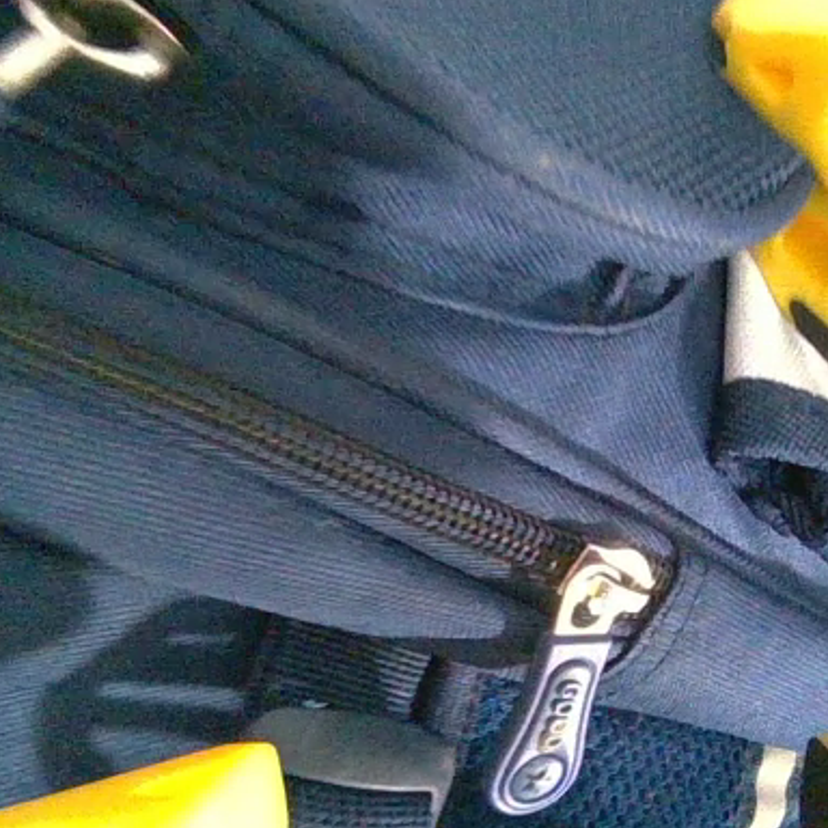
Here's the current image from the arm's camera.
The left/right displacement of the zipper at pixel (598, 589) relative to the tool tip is 0.8 cm right.
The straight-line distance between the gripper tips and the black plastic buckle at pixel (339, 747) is 3.4 cm.
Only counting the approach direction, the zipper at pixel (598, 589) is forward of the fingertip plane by 2.4 cm.
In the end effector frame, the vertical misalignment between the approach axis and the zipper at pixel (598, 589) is 0.9 cm up.
